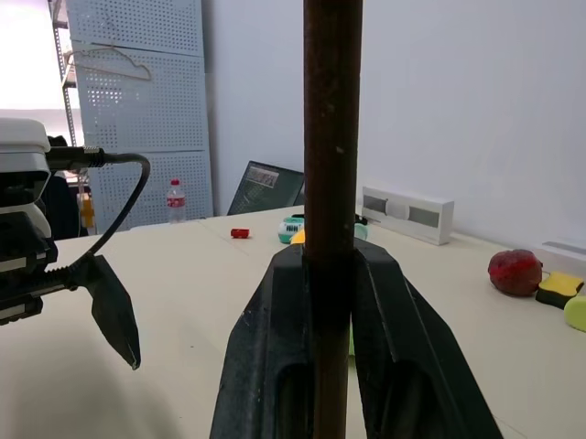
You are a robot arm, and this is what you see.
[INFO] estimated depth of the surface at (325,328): 8.8 centimetres.
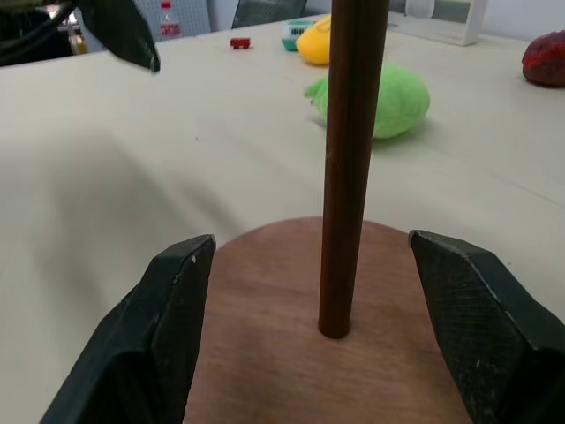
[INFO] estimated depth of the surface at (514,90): 39.9 centimetres.
